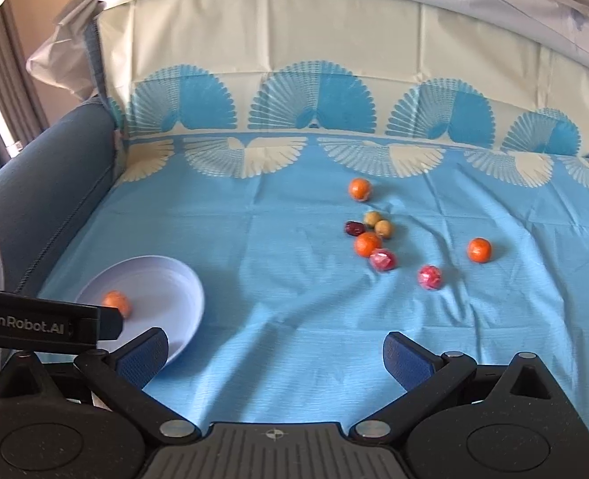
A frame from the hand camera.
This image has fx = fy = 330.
(1) Estimate the camera's range to the spot at pixel [492, 427].
[a] 5.1 cm
[b] 2.7 cm
Solution: [a] 5.1 cm
(2) In this picture, how far from the camera is the spot at pixel [365, 295]?
[a] 41.2 cm
[b] 71.0 cm
[c] 13.9 cm
[d] 23.9 cm
Solution: [a] 41.2 cm
(3) What's the distance to the spot at pixel [500, 348] from the camera position?
[a] 33.4 cm
[b] 16.1 cm
Solution: [a] 33.4 cm
(4) How far is the spot at pixel [385, 288] from where the picture was taken?
[a] 14.4 cm
[b] 42.0 cm
[c] 20.6 cm
[d] 29.4 cm
Solution: [b] 42.0 cm
(5) What depth would a depth sensor at the camera report for the spot at pixel [401, 81]?
[a] 36.1 cm
[b] 20.9 cm
[c] 108.0 cm
[d] 62.5 cm
Solution: [d] 62.5 cm
(6) Estimate the camera's range to the spot at pixel [172, 114].
[a] 67.7 cm
[b] 96.0 cm
Solution: [a] 67.7 cm
(7) I want to know how far the spot at pixel [239, 57] is from the spot at pixel [500, 348].
[a] 135.9 cm
[b] 68.8 cm
Solution: [b] 68.8 cm
